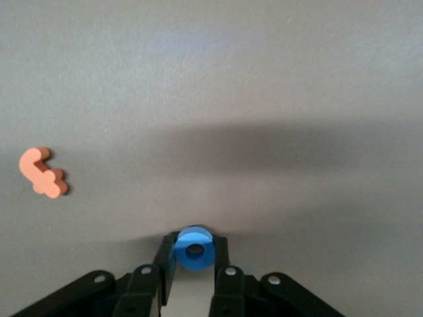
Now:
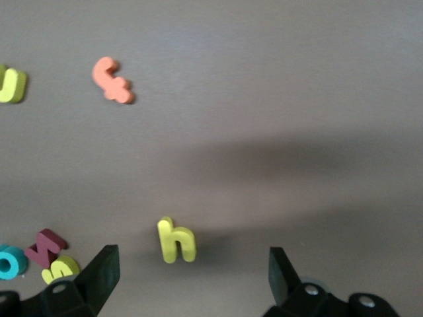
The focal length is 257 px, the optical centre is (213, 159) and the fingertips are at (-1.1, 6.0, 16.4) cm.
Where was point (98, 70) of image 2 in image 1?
[26, 161]
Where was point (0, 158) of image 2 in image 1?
out of view
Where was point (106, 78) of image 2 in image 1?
[35, 171]
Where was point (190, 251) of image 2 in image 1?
out of view
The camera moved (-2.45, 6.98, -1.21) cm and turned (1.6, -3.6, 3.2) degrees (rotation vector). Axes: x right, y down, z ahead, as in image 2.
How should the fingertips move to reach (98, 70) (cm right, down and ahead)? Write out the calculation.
Same point in image 1: (26, 161)
Lens distortion: small
Without the rotation = (26, 161) rotated by (-1.6, 3.6, -3.2) degrees = (50, 178)
Shift in y = 178 − 70 = 108 px
Pixels from centre = 178 − 159 = 19 px
Depth = (focal length × move down − pixels from centre × move ahead) / shift = (257 × 6.98 − 19 × (-1.21)) / 108 = (1793.86 − (-22.99)) / 108 = 1816.85 / 108 = 16.8 cm
Right of the camera = (x − centre x) × depth / focal length = (98 − 213) × 16.8 / 257 = -7.5 cm
Down from the camera = (y − centre y) × depth / focal length = (70 − 159) × 16.8 / 257 = -5.8 cm
Offset = (right, down, depth) − fingertips = (-7.5, -5.8, 16.8) − (-1.1, 6.0, 16.4) = (-6.4, -11.8, 0.4) cm
Is that point where the fingertips would close? no
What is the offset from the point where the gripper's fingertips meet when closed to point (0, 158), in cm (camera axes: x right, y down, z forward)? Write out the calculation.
Same point in image 1: out of view, so can't triangulate
Depth ≈ 19.0 cm
Right of the camera ≈ -16.0 cm
Down from the camera ≈ -0.1 cm
Offset = (right, down, depth) − fingertips = (-16.0, -0.1, 19.0) − (-1.1, 6.0, 16.4) = (-14.9, -6.1, 2.6) cm
Is that point where the fingertips would close? no
